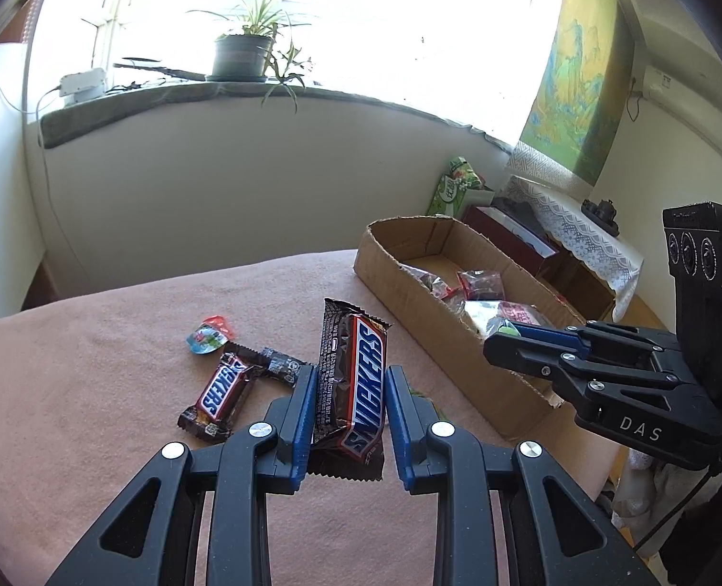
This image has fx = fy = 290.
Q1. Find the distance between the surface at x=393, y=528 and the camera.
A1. 14.7 cm

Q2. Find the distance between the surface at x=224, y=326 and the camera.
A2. 23.2 cm

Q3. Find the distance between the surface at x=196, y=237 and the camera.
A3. 63.0 cm

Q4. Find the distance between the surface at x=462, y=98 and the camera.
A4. 159.1 cm

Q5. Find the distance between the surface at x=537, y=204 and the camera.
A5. 106.7 cm

